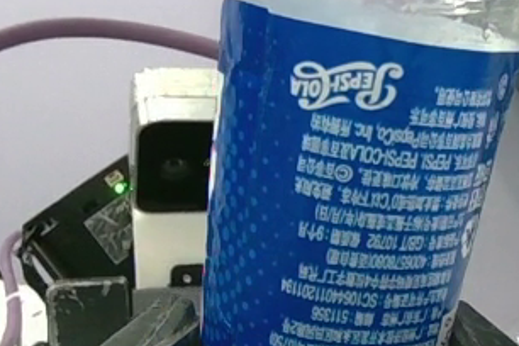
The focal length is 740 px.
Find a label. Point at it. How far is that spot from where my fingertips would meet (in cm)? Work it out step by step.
Where the fingertips would meet: pixel (314, 311), depth ≈ 14.9 cm
Label: pixel (362, 116), depth ≈ 9.5 cm
Forward = object depth - fingertip depth = 9.5 - 14.9 = -5.4 cm
Right of the fingertips ≈ 0.7 cm
Down from the fingertips ≈ -3.2 cm
Straight-line distance = √(forward² + right² + down²) = √((-5.4)² + 0.7² + (-3.2)²) = 6.3 cm
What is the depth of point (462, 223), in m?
0.11
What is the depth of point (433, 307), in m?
0.11
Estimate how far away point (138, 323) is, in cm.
12.2
